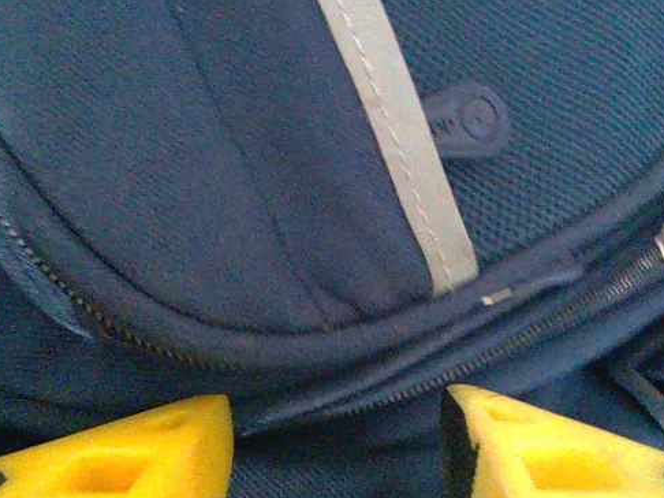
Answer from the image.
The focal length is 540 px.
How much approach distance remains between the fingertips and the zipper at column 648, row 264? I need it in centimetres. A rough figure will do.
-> 3 cm.
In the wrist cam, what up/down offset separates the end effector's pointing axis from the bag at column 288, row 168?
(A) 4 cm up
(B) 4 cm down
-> A
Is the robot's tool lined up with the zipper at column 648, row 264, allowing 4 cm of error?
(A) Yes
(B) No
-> B
